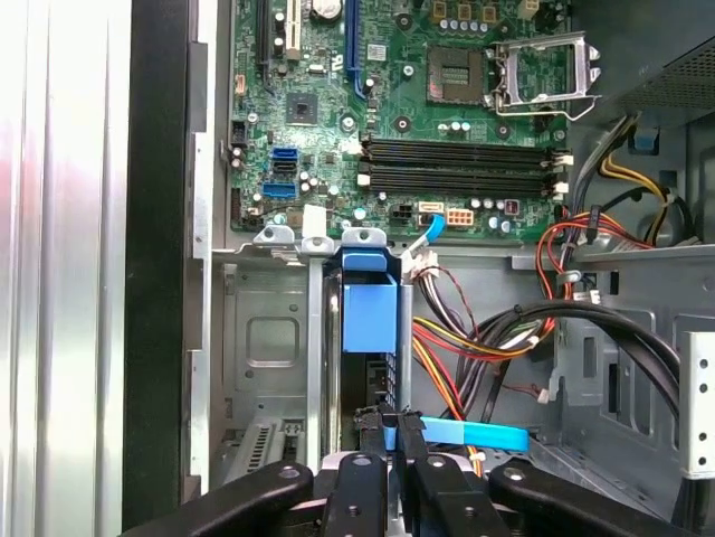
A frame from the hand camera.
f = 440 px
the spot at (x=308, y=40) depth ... 31.2 cm.
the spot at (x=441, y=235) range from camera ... 32.1 cm.
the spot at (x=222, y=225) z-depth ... 29.8 cm.
